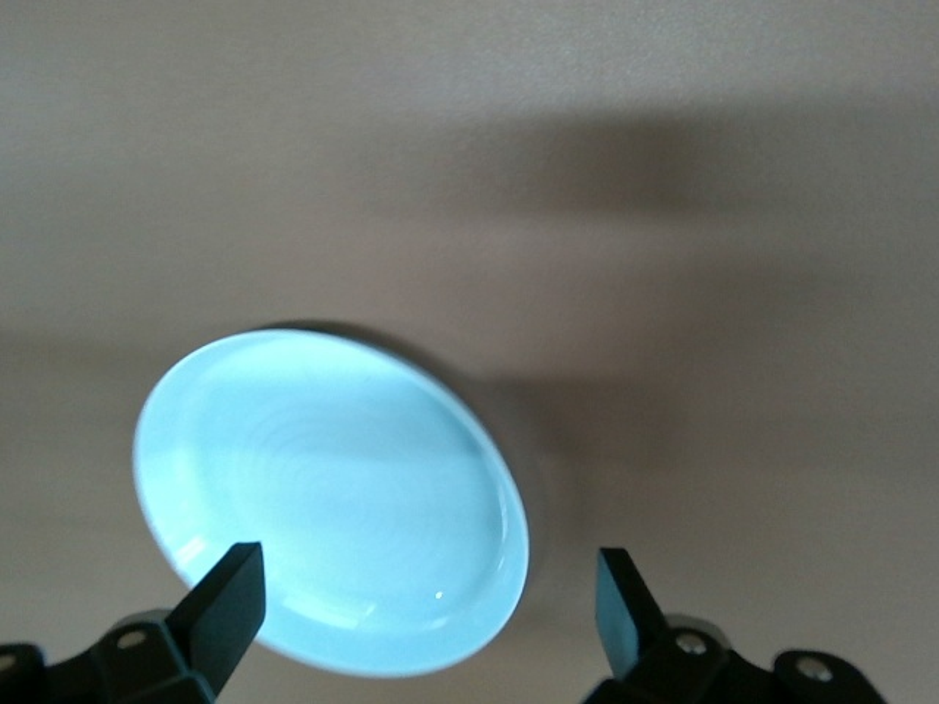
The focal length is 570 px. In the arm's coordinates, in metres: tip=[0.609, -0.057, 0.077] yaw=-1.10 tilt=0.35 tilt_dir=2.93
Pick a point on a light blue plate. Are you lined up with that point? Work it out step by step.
Light blue plate: pixel (308, 443)
Where the gripper would land: (479, 449)
Error right in the picture: about -0.081 m
Error up in the picture: about -0.015 m
Picture right, in the arm's axes = (cos(yaw), sin(yaw)) = (cos(-1.10), sin(-1.10)) = (0.454, -0.891)
Picture up, in the arm's axes = (-sin(yaw), cos(yaw)) = (0.891, 0.454)
Move = error right * picture right + error up * picture up = -0.081 * (0.454, -0.891) + (-0.015) * (0.891, 0.454) = (-0.050, 0.065) m
Goal = tip + move = (0.609, -0.057) + (-0.050, 0.065) = (0.559, 0.008) m
Distance to move = sqrt((-0.050)^2 + 0.065^2) = 0.082 m
Lined up (within 0.02 m)? 0.082 >= 0.02, so no
